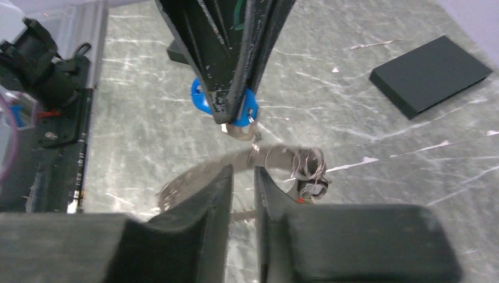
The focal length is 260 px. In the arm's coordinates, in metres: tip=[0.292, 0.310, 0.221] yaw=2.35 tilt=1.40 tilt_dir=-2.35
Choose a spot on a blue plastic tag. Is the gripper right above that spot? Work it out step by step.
Blue plastic tag: pixel (250, 105)
Where the gripper would land: (260, 236)
Gap right in the image ≈ 0.006 m (measured parallel to the ground, though from here the point appears left of the landing spot)
Gap up in the image ≈ 0.025 m
Image right, in the arm's axes = (cos(yaw), sin(yaw)) = (cos(2.35), sin(2.35)) = (-0.703, 0.711)
Image up, in the arm's axes = (-sin(yaw), cos(yaw)) = (-0.711, -0.703)
Move = gap right * image right + gap up * image up = 0.006 * (-0.703, 0.711) + 0.025 * (-0.711, -0.703) = (-0.022, -0.013) m
New position = tip + move = (0.292, 0.310) + (-0.022, -0.013) = (0.270, 0.297) m
Length of the move = sqrt((-0.022)^2 + (-0.013)^2) = 0.026 m
Lined up (within 0.02 m)? 0.026 >= 0.02, so no
